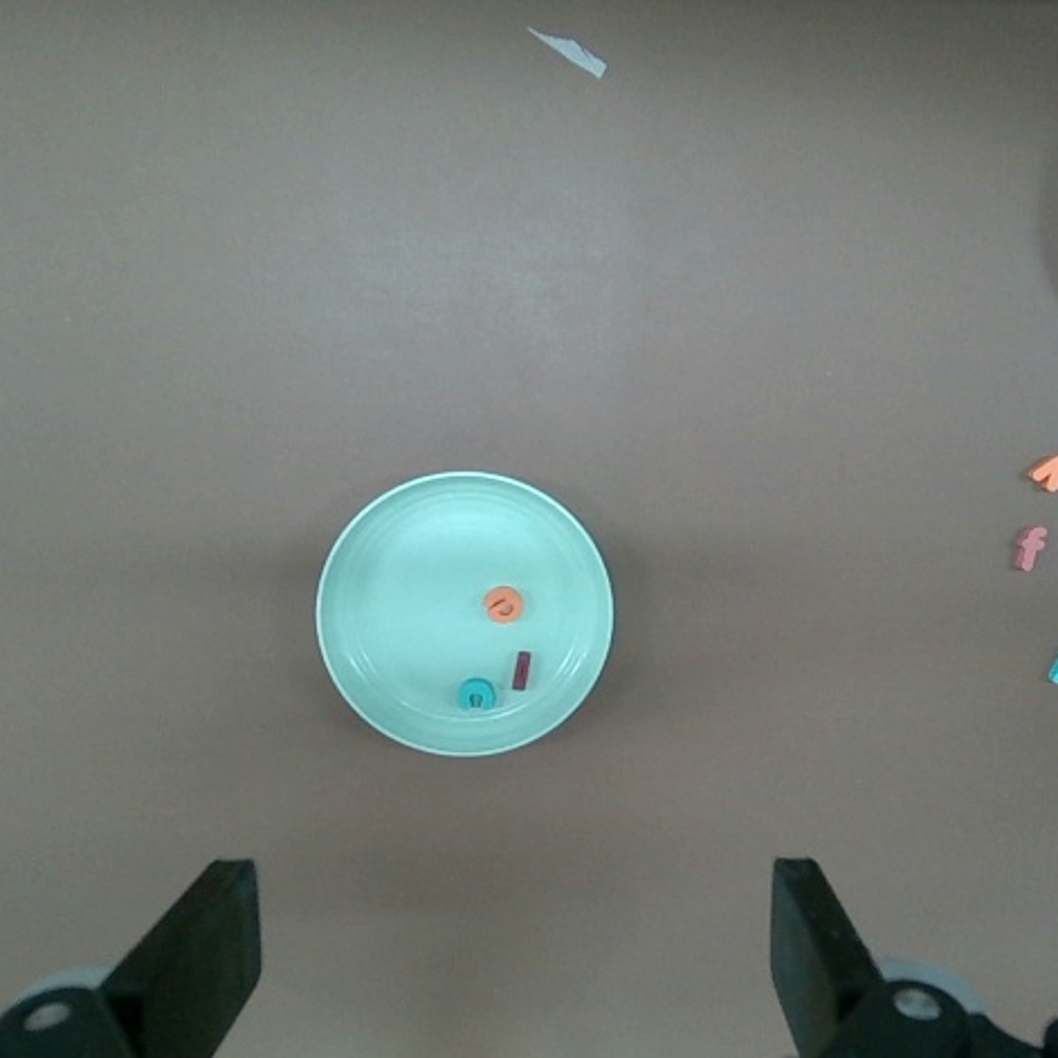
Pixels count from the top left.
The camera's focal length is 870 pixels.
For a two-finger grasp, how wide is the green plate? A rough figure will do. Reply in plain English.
Close to 197 mm.
